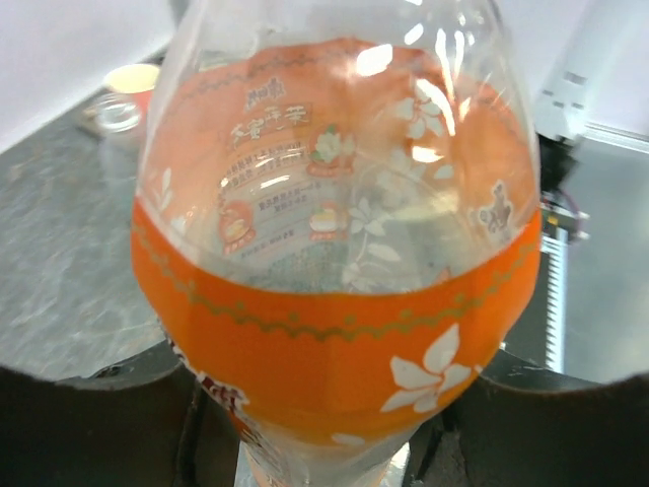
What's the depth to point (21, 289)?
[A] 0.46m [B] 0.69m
A

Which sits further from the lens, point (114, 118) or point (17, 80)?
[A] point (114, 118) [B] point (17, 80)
B

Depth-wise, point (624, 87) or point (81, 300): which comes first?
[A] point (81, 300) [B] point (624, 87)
A

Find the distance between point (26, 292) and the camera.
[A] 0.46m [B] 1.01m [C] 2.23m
A

